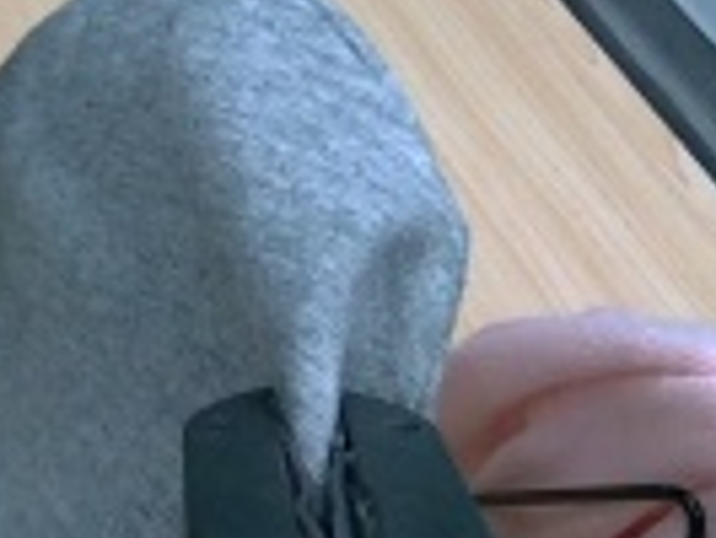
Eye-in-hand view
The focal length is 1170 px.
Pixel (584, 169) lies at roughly 0.58 m from the camera.
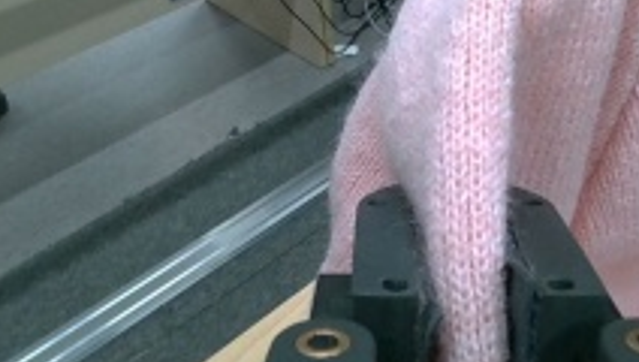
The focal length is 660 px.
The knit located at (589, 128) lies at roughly 0.11 m from the camera.
